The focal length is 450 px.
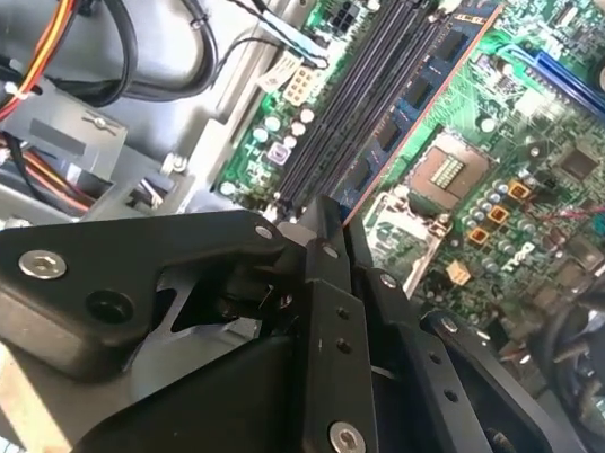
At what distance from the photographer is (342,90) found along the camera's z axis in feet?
0.811

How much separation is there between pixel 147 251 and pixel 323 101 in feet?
0.610

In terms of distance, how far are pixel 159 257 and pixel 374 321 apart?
0.050 metres

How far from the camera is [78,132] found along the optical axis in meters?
0.223

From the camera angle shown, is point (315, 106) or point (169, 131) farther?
point (169, 131)

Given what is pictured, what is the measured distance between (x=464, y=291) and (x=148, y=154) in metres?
0.235

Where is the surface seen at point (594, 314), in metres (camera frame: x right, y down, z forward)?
(0.165, 0.050, 0.244)

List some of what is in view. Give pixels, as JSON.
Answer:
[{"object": "ram", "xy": [424, 87]}]

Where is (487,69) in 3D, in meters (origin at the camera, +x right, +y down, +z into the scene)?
(0.102, -0.087, 0.245)

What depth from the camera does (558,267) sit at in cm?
30.5

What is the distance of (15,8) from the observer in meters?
0.249

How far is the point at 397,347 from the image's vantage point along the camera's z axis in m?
0.092

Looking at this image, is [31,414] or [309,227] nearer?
[31,414]

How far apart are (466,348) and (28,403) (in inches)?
3.49

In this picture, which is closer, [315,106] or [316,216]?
[316,216]

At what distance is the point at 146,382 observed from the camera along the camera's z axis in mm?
76

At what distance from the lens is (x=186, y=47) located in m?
0.259

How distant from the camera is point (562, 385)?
0.239 metres
